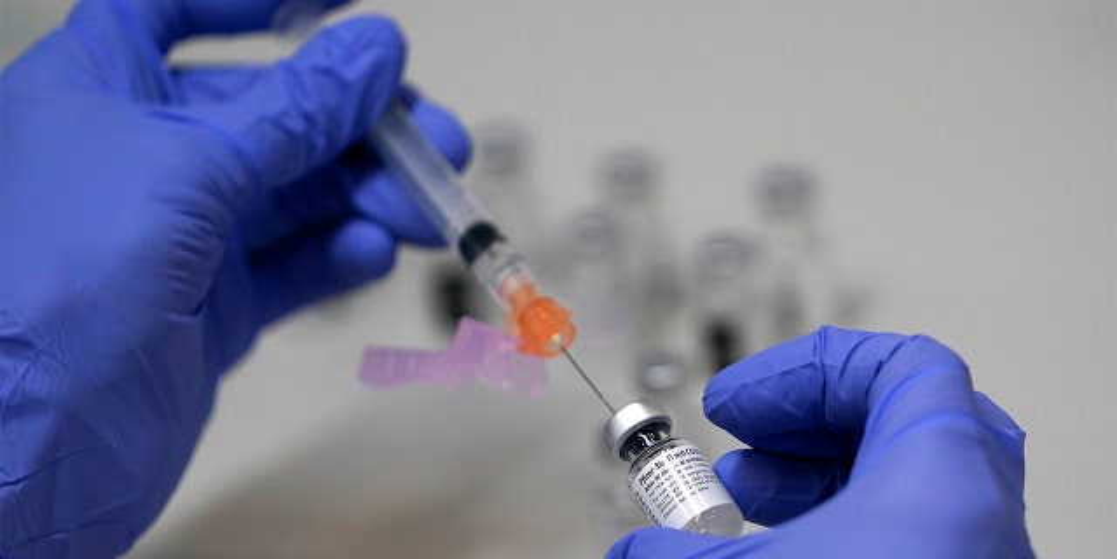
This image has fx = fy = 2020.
Prompt: check: width of the syringe near <472, 234> < 1 inch?
a. No
b. Yes
Response: b

Prompt: Is the orange plastic cap near <540, 322> more than 0.9 inches wide, edge to edge?
a. Yes
b. No
Response: b

Prompt: Estimate the syringe barrel near <424, 173>'s real width, not how big it looks in the image. Answer in inches.
Response: 0.4 inches

